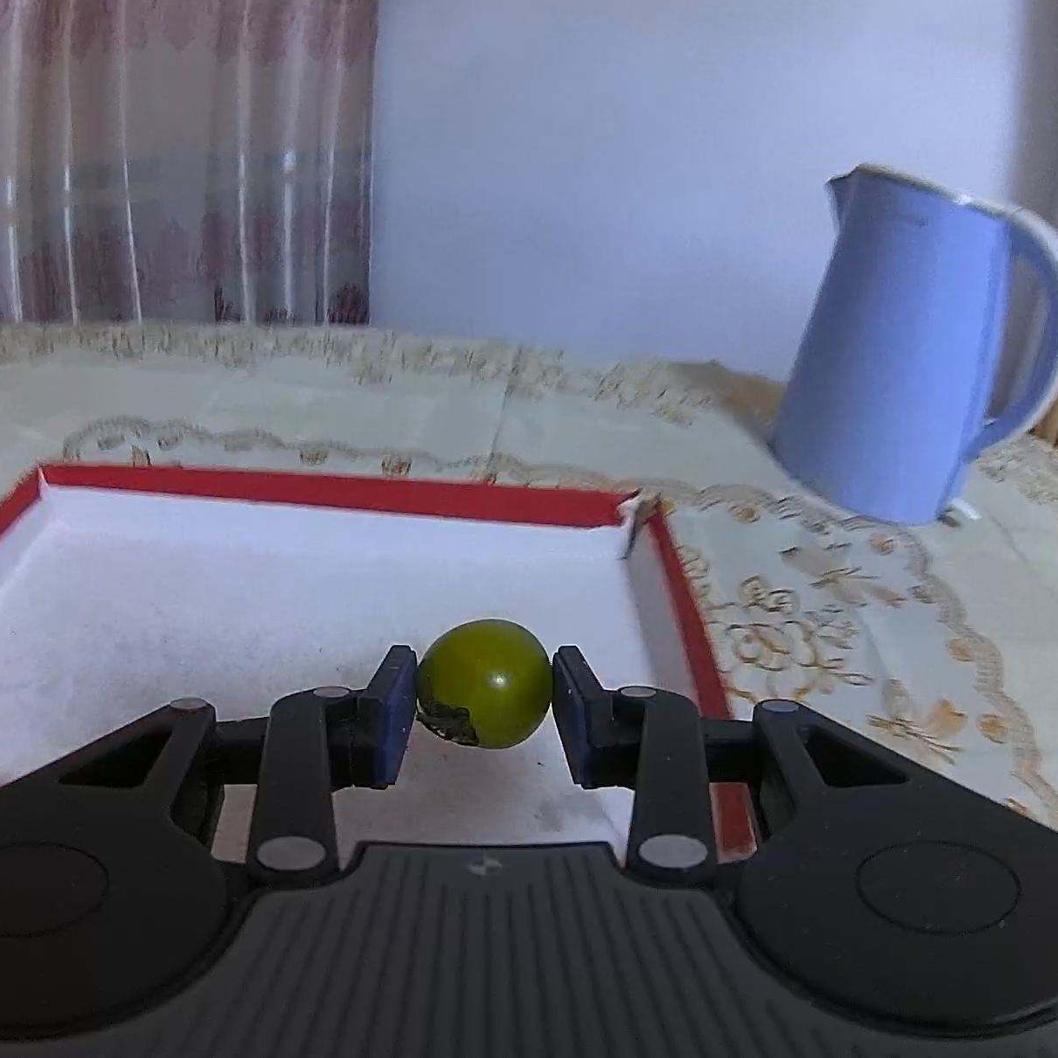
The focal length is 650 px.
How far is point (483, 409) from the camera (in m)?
0.46
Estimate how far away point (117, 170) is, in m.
0.76
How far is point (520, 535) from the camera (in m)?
0.30
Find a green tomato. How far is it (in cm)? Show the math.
Pixel: (486, 682)
Edges: (476, 746), (494, 619)
Apparent span = sqrt((494 - 476)^2 + (746 - 619)^2) = 128 px
Physical span: about 2.7 cm
Depth = focal length * physical span / apparent span = 650 * 2.7 / 128 = 13.7 cm
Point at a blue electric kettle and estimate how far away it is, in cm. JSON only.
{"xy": [924, 354], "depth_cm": 33.3}
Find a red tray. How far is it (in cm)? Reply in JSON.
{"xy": [333, 488], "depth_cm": 29.6}
